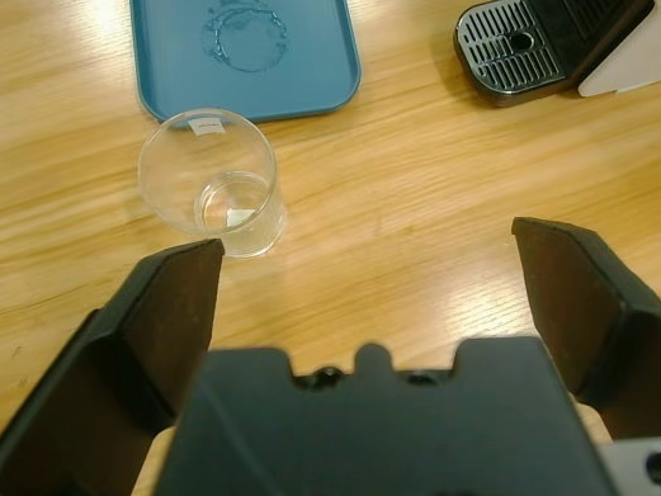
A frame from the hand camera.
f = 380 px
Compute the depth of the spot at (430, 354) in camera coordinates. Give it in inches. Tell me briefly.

The camera is separated from the spot at (430, 354) by 10.7 in.

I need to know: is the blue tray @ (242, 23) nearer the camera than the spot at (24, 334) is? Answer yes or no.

No

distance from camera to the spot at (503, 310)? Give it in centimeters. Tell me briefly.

Looking through the camera, the spot at (503, 310) is about 27.9 cm away.

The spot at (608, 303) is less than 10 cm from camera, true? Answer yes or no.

Yes

